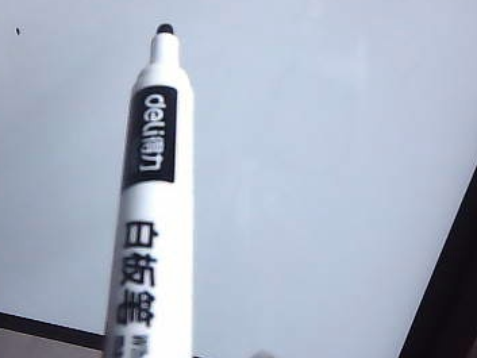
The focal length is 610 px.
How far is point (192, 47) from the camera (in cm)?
36.2
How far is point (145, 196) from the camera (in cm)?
10.8
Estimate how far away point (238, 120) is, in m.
0.38
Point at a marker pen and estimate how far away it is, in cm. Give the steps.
Pixel: (149, 323)
Opposite edges: (114, 254), (192, 263)
Apparent size = √((192 − 114)² + (263 − 254)²) = 79 px
True size ≈ 1.3 cm
Distance from the camera = focal length × true size / apparent size = 610 × 1.3 / 79 = 10.0 cm
